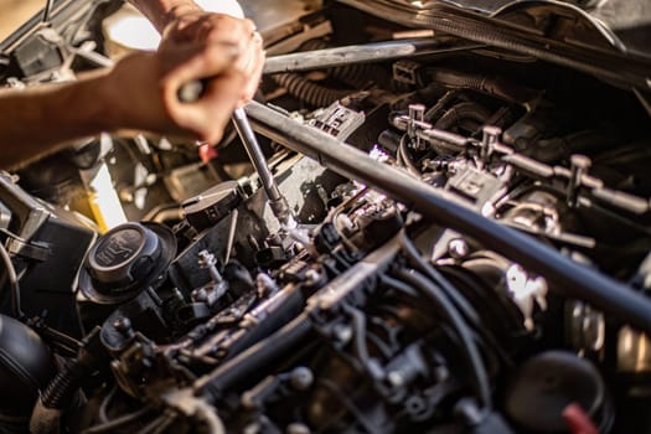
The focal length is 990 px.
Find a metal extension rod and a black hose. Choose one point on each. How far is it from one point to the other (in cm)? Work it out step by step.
Metal extension rod: at (263, 169), depth ≈ 114.2 cm
Black hose: at (459, 329), depth ≈ 89.9 cm
Gap in the image plane ≈ 25.0 cm
Depth gap = 114.2 - 89.9 = 24.3 cm
Straight-line distance = √(gap in the image plane² + depth gap²) = √(25.0² + 24.3²) = 34.9 cm
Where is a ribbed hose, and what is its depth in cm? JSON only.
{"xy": [309, 89], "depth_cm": 144.8}
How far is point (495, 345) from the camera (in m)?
0.918
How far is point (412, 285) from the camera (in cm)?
94.4
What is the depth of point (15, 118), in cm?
88.6
